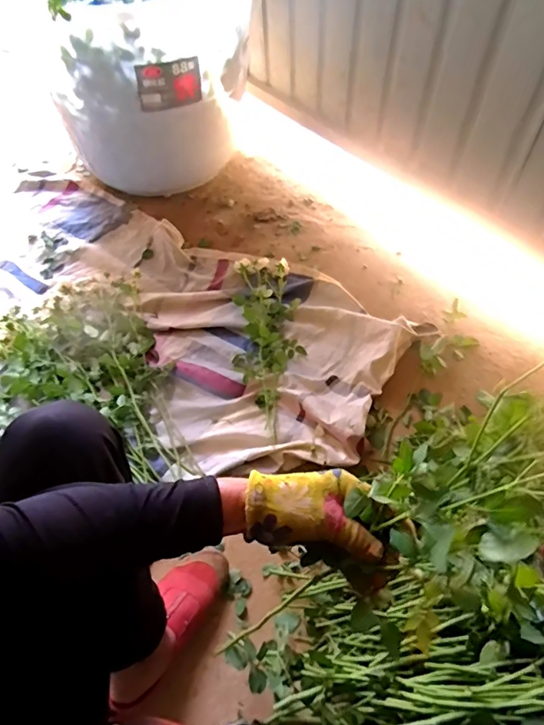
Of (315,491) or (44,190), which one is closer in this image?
(315,491)

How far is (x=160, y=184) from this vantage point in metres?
1.254

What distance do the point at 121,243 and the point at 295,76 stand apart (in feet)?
2.380

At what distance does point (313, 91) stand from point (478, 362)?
36.49 inches

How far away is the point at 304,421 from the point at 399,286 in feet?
1.284

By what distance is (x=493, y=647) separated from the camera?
20.97 inches

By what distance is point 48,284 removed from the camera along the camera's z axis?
112.3 cm

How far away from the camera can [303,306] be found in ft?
3.385

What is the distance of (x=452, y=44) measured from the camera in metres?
0.942

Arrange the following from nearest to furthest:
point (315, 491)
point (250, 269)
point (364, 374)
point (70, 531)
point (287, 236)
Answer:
point (70, 531), point (315, 491), point (364, 374), point (250, 269), point (287, 236)

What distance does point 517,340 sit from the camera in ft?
3.081

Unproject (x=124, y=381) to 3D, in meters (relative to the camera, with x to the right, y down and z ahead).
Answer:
(-0.287, 0.037, 0.911)

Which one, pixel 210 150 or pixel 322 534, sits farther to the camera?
pixel 210 150

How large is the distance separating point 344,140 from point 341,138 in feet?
0.043

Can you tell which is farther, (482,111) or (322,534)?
(482,111)

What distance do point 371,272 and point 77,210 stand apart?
32.22 inches

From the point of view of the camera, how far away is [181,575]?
71.7 cm

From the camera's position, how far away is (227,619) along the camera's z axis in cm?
71.8

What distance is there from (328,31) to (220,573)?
4.161ft

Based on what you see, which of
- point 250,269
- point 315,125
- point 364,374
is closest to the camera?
point 364,374

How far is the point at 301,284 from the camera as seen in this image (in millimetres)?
1099

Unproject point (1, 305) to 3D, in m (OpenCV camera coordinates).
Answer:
(-0.657, -0.139, 1.137)

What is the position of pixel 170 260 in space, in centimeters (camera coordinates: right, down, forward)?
(-24.5, -24.5, 112.5)
